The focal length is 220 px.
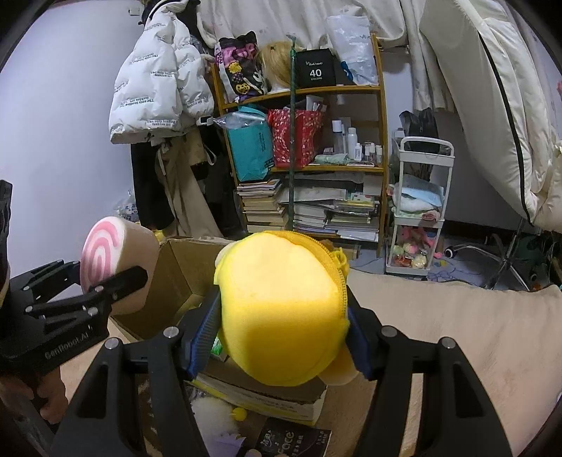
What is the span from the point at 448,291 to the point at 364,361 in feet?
1.029

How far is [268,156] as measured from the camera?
88.6cm

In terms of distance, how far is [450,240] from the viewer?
91.5 centimetres

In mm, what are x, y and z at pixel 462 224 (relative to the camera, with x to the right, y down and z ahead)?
(1044, -52, 916)

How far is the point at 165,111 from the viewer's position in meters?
0.605

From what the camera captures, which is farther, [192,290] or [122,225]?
[192,290]

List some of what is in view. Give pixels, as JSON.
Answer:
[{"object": "green packet", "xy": [218, 346]}]

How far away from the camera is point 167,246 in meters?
0.277

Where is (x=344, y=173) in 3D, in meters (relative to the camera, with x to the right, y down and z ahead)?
(0.278, -0.256, 0.883)

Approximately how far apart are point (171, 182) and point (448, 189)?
1.160 metres

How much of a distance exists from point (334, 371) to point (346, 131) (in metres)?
0.931

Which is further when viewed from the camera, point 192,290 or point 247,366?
point 192,290

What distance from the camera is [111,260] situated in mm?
123

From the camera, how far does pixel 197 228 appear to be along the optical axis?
1.105 meters

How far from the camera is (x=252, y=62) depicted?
0.721m

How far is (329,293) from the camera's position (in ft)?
0.286

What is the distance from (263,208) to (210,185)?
1.072 ft

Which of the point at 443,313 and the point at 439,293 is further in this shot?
the point at 439,293
